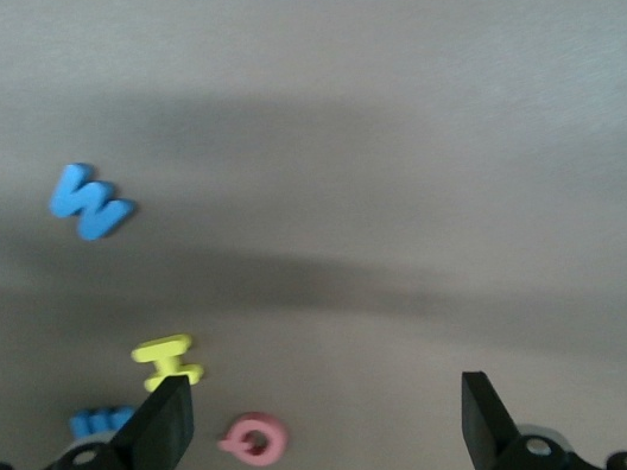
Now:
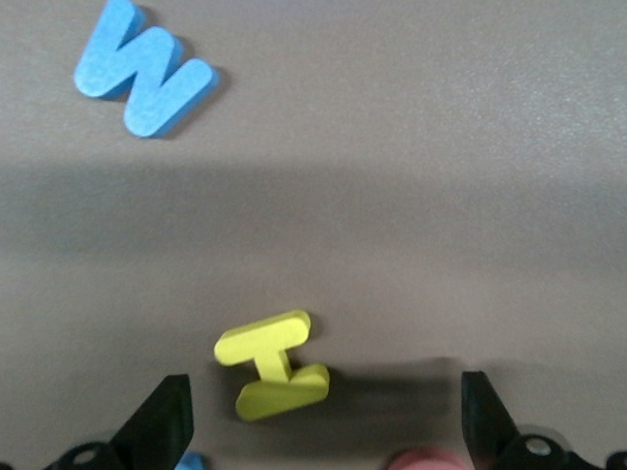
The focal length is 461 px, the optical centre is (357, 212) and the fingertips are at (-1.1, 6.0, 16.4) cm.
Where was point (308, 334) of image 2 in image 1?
[190, 347]
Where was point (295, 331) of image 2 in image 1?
[178, 347]
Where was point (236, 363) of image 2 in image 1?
[144, 362]
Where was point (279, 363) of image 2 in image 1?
[170, 363]
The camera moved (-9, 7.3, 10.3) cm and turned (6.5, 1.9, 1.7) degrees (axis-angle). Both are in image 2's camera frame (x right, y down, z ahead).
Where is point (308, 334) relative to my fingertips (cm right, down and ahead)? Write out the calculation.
Same point in image 1: (190, 347)
Lens distortion: small
With the camera's turn undone = (190, 347) rotated by (-6.5, -1.9, -1.7) degrees = (170, 414)
Shift in x = 170 - 308 = -138 px
Pixels from centre = 170 - 357 = -187 px
Depth = (focal length * move right - pixels from centre * move ahead) / shift = (461 * (-9) - (-187) * 10.3) / (-138) = (-4149 - (-1926.1)) / (-138) = -2222.9 / (-138) = 16.1 cm
Right of the camera = (x - centre x) * depth / focal length = (308 - 357) * 16.1 / 461 = -1.7 cm
Down from the camera = (y - centre y) * depth / focal length = (334 - 212) * 16.1 / 461 = 4.3 cm
Offset = (right, down, depth) - fingertips = (-1.7, 4.3, 16.1) - (-1.1, 6.0, 16.4) = (-0.6, -1.7, -0.3) cm
If I closed now, would that point be between the fingertips? maybe
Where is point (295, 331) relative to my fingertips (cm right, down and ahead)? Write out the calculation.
Same point in image 1: (178, 347)
Lens distortion: small
With the camera's turn undone = (178, 347) rotated by (-6.5, -1.9, -1.7) degrees = (157, 414)
Shift in x = 157 - 295 = -138 px
Pixels from centre = 157 - 357 = -200 px
Depth = (focal length * move right - pixels from centre * move ahead) / shift = (461 * (-9) - (-200) * 10.3) / (-138) = (-4149 - (-2060)) / (-138) = -2089 / (-138) = 15.1 cm
Right of the camera = (x - centre x) * depth / focal length = (295 - 357) * 15.1 / 461 = -2.0 cm
Down from the camera = (y - centre y) * depth / focal length = (331 - 212) * 15.1 / 461 = 3.9 cm
Offset = (right, down, depth) - fingertips = (-2.0, 3.9, 15.1) - (-1.1, 6.0, 16.4) = (-0.9, -2.1, -1.3) cm
If I closed now, would that point be between the fingertips? no
